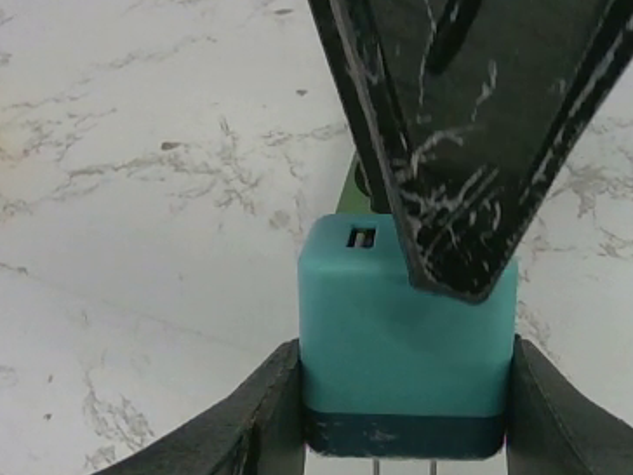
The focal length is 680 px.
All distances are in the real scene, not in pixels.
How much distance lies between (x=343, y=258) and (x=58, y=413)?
33.1 cm

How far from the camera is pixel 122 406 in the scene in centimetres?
38.9

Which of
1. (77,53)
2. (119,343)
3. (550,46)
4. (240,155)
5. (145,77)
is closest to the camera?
(550,46)

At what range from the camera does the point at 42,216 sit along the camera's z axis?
0.478 m

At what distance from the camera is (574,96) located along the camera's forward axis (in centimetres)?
9.6

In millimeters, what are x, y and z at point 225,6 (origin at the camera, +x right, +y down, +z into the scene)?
(-65, -170, 527)

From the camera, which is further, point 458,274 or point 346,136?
point 346,136

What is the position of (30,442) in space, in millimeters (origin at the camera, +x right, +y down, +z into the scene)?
(-157, 114, 397)

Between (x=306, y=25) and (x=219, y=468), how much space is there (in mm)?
445

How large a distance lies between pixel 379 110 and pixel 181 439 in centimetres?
5.5

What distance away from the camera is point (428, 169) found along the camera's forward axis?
0.104m

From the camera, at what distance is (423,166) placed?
0.340 ft

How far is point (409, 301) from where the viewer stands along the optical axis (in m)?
0.119

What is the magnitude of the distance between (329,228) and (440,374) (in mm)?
35

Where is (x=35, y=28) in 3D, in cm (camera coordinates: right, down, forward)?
(-21.8, -16.4, 58.2)

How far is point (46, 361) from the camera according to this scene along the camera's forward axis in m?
0.421

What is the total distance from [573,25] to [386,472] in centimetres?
27.2

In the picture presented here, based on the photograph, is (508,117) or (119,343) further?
(119,343)

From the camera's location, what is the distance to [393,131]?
0.340ft

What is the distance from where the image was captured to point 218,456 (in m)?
0.086

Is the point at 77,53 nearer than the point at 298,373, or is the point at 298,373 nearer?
the point at 298,373

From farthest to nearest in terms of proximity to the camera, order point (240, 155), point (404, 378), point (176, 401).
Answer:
point (240, 155) → point (176, 401) → point (404, 378)

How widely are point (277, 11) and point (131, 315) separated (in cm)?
24.1
